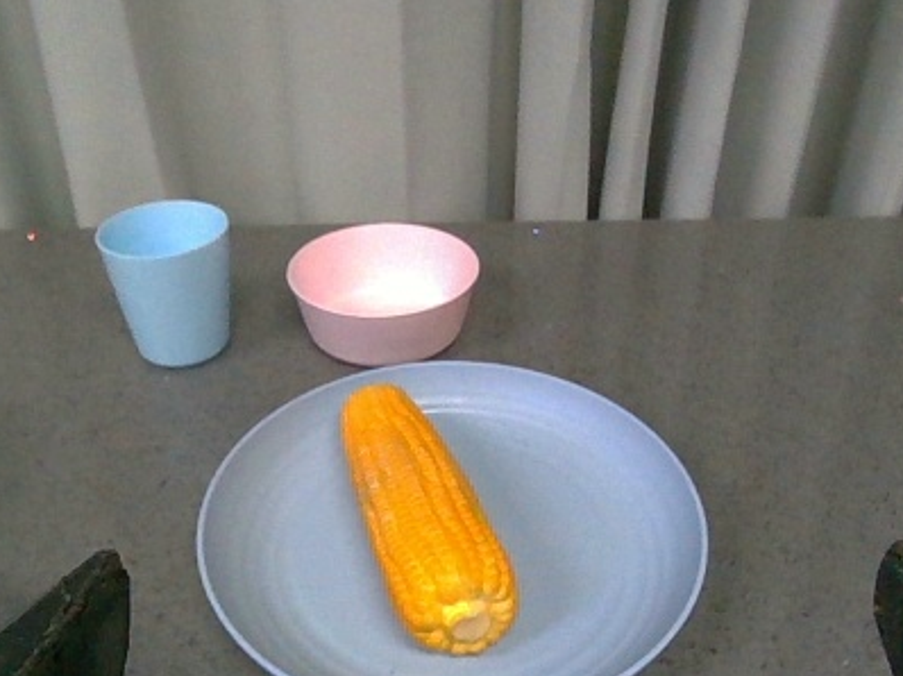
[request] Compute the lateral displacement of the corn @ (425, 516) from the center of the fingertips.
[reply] 9 millimeters to the left
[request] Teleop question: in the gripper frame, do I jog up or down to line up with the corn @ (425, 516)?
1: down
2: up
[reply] 1
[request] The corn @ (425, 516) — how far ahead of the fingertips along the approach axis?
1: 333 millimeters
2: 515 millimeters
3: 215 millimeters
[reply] 3
